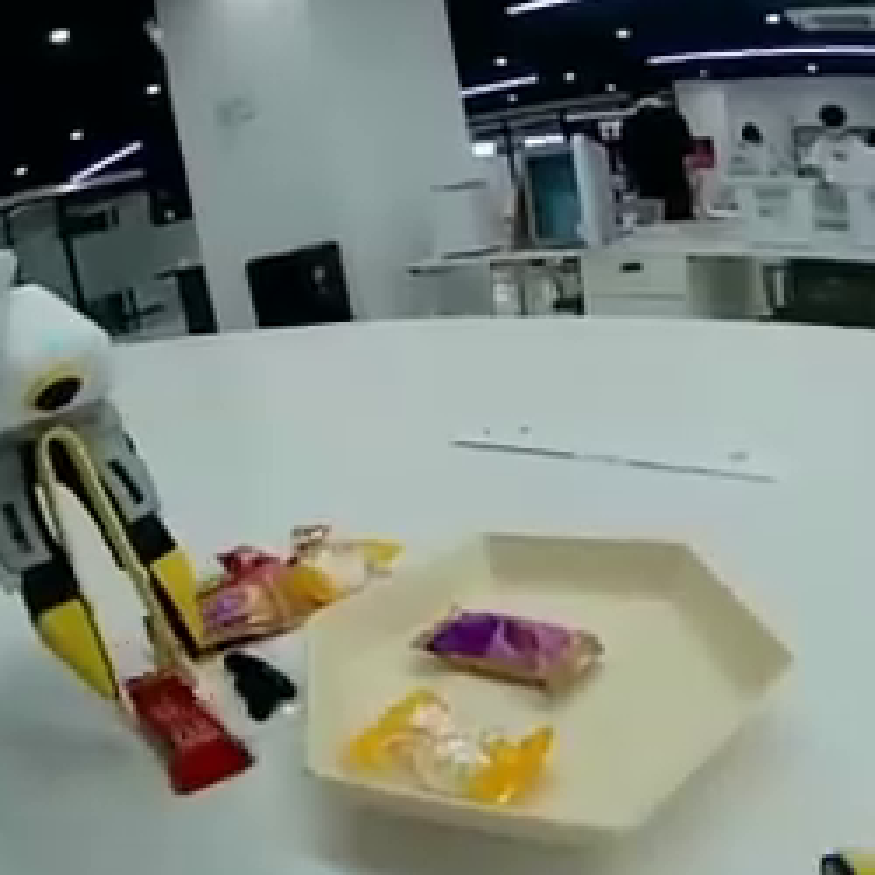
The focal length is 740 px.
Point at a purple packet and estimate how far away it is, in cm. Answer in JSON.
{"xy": [502, 645], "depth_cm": 33.3}
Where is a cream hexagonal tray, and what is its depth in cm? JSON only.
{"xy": [691, 663], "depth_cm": 31.7}
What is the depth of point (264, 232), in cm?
315.1
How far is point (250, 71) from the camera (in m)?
2.817
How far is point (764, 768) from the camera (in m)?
0.255
